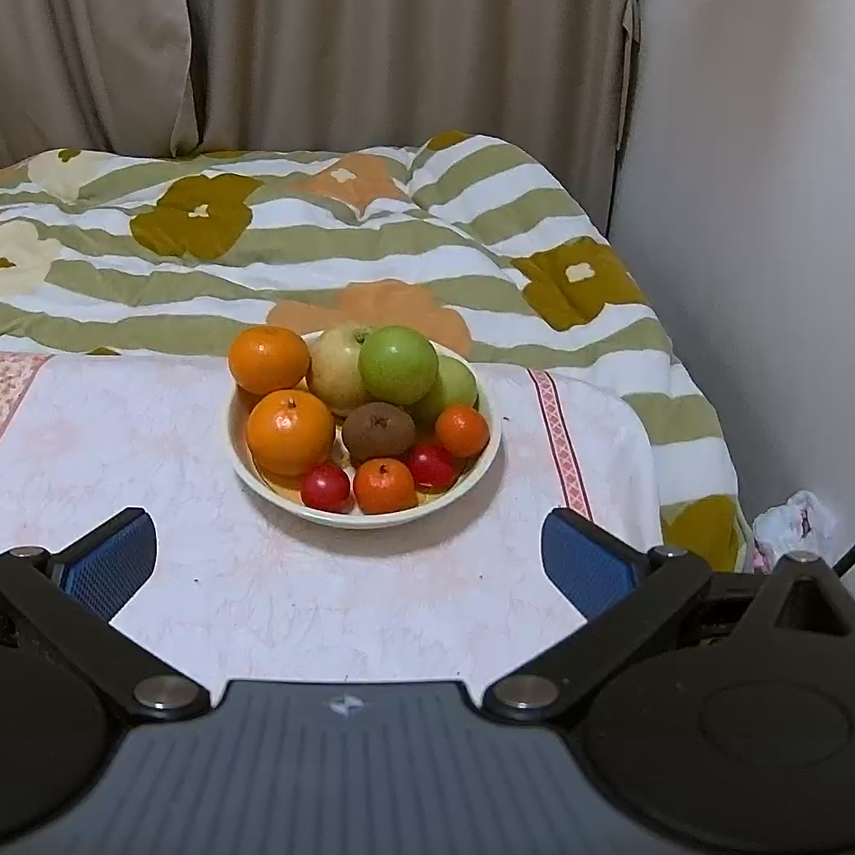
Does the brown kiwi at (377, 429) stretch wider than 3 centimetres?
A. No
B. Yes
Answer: B
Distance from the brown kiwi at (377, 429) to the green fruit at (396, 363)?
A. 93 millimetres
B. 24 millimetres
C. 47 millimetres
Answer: C
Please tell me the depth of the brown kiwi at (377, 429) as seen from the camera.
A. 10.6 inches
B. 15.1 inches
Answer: B
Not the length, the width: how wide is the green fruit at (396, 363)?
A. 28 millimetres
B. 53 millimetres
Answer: B
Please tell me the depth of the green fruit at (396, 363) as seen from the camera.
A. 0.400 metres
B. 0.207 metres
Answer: A
